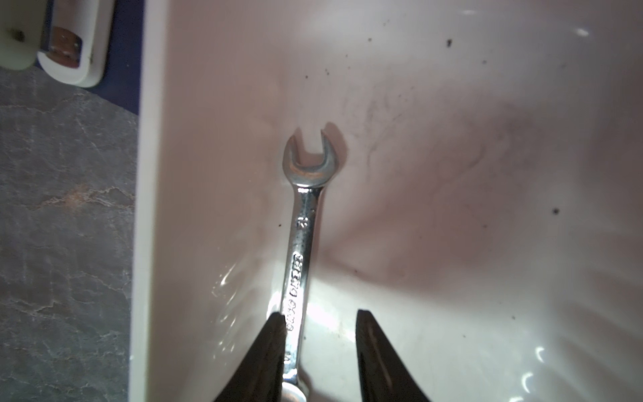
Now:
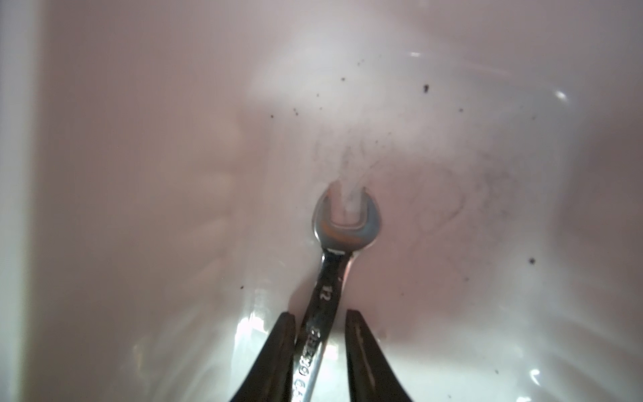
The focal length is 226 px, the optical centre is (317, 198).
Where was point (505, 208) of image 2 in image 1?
[527, 157]
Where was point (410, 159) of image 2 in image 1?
[431, 112]
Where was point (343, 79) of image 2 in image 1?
[369, 40]
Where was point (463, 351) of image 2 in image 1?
[479, 295]
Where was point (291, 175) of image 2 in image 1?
[323, 128]
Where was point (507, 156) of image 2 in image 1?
[531, 106]
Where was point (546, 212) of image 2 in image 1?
[573, 162]
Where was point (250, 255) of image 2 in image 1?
[287, 198]
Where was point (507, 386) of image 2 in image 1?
[524, 332]
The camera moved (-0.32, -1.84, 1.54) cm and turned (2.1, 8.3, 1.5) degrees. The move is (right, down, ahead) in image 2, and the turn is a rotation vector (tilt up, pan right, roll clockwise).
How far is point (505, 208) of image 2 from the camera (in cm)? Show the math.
Match in image 1: (527, 157)
Lens distortion: small
With the camera's turn undone = (527, 157) rotated by (-2.1, -8.3, -1.5) degrees = (471, 165)
Parallax in y = 165 − 208 = -43 px
Pixels from centre = 165 − 198 = -33 px
Depth = (focal length × move down − pixels from centre × move ahead) / parallax = (226 × (-1.84) − (-33) × 1.54) / (-43) = (-415.84 − (-50.82)) / (-43) = -365.02 / (-43) = 8.5 cm
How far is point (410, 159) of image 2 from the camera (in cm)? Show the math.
Match in image 1: (431, 112)
Lens distortion: small
With the camera's turn undone = (431, 112) rotated by (-2.1, -8.3, -1.5) degrees = (389, 124)
Parallax in y = 124 − 159 = -35 px
Pixels from centre = 124 − 198 = -74 px
Depth = (focal length × move down − pixels from centre × move ahead) / parallax = (226 × (-1.84) − (-74) × 1.54) / (-35) = (-415.84 − (-113.96)) / (-35) = -301.88 / (-35) = 8.6 cm
